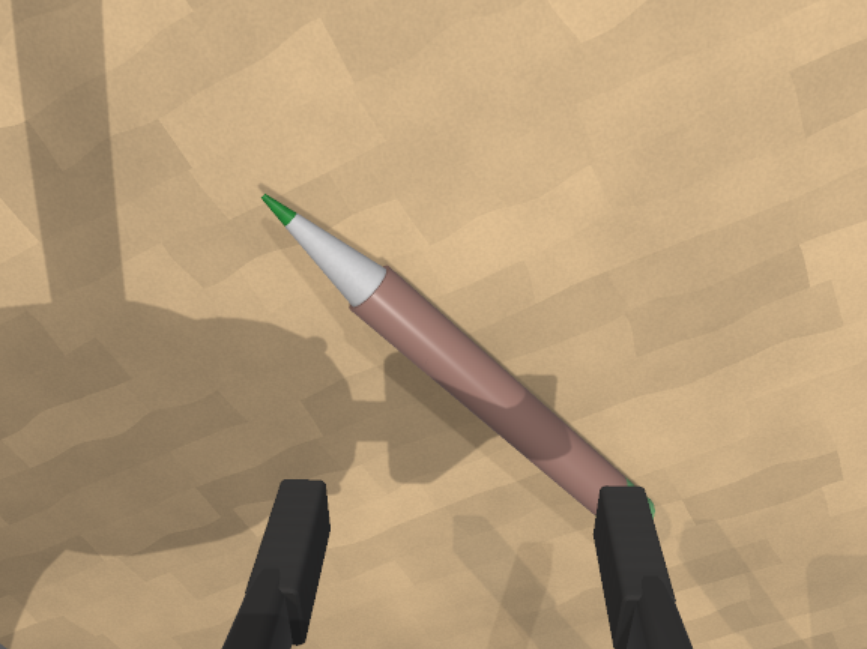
> Which one is closer to the fingertips here, the marker at column 456, row 362 or the point at column 728, row 555?
The marker at column 456, row 362
> Which way, and how far, should the hand shift sideways to be centered on the point at column 866, row 556? Report lengths in inches. No need to be exact. Don't use digits.
Right: five inches
> Relative to where the hand is now, is the point at column 792, row 247 left or right?
Right
> Going 0.62 inches along the direction the fingers point: short of the point at column 866, row 556 still? True or false?
True
